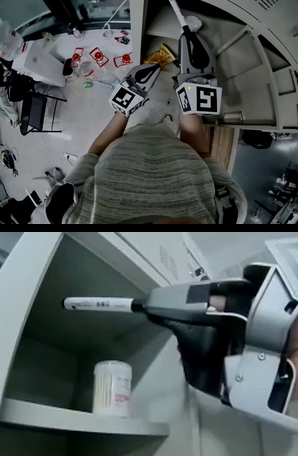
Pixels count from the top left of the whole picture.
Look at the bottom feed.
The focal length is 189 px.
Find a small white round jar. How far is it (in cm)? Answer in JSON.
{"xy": [111, 384], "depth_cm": 25.1}
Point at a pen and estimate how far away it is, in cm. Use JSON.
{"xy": [101, 303], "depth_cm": 20.5}
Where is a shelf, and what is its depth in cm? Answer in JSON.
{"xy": [71, 416], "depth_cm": 18.8}
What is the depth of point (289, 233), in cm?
132.3
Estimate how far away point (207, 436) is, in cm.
26.8
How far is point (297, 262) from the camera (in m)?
0.107
